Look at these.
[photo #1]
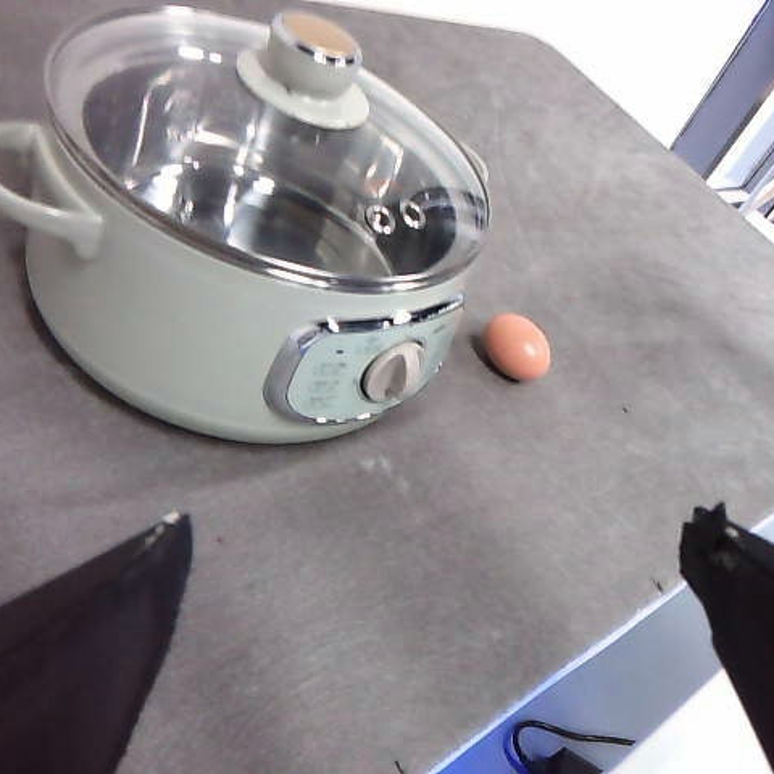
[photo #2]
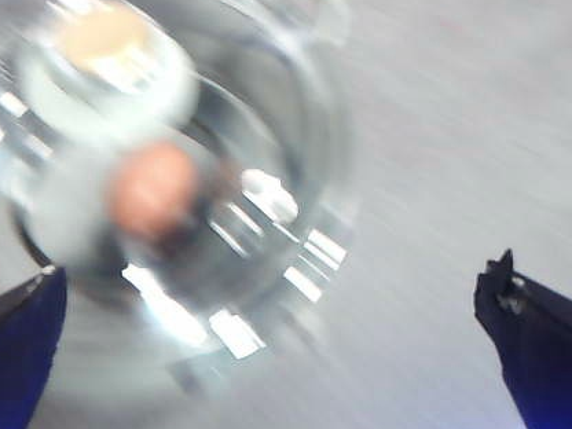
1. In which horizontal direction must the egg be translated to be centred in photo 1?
Left.
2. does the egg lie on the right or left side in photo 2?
Left.
